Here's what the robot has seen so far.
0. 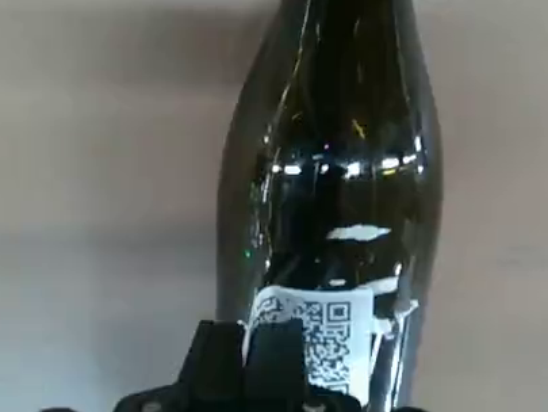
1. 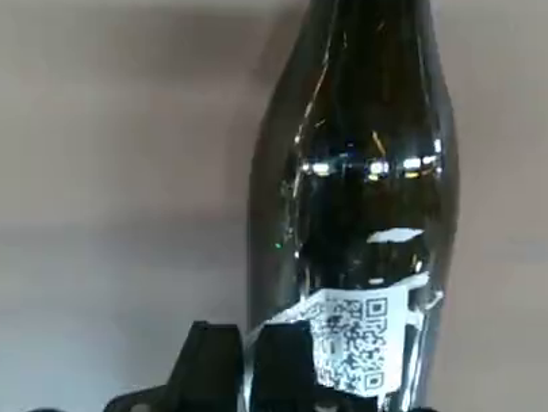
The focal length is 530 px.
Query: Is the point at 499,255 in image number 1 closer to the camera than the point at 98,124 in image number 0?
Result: No.
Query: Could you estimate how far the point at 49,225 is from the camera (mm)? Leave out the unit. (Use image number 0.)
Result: 242
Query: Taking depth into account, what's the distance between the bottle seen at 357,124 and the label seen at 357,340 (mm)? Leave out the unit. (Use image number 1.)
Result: 79
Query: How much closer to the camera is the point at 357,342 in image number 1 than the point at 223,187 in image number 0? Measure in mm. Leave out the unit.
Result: 38
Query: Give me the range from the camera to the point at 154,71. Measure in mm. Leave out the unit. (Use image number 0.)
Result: 215
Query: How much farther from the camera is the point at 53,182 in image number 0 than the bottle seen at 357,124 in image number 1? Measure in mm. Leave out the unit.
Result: 49
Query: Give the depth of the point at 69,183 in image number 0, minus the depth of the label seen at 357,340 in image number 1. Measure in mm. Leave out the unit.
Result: 41
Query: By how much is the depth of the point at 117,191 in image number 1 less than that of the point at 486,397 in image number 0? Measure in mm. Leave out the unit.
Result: 68
